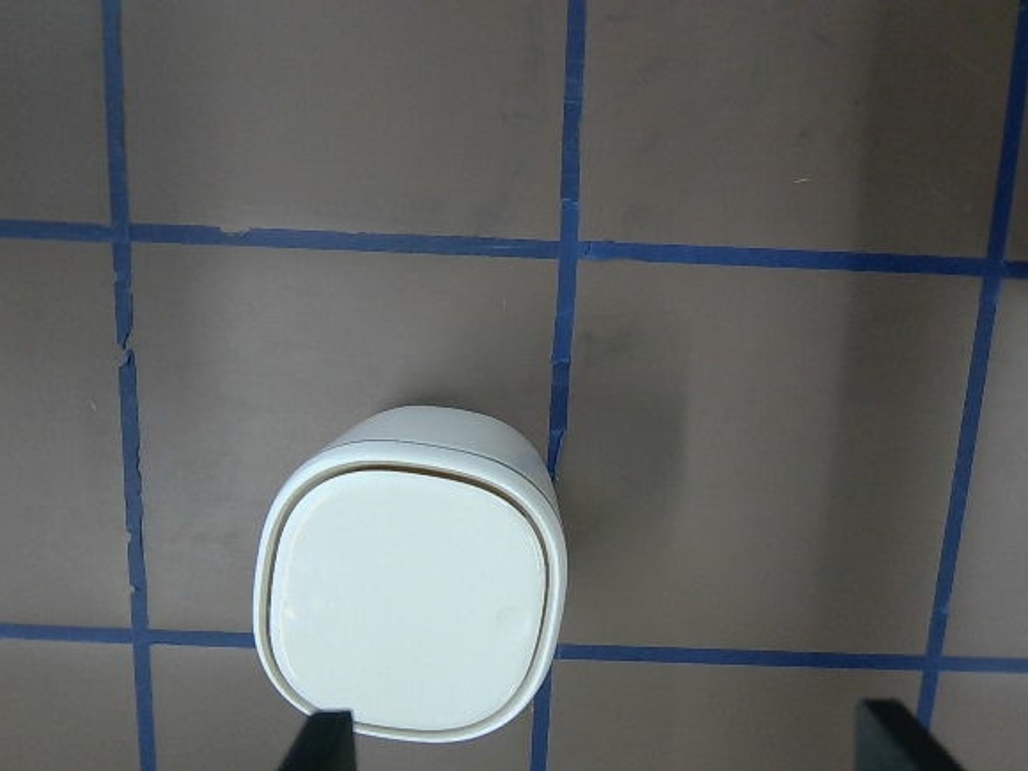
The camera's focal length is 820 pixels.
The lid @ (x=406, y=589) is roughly 11.4 centimeters across.
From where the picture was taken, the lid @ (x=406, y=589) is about 34.3 centimeters away.
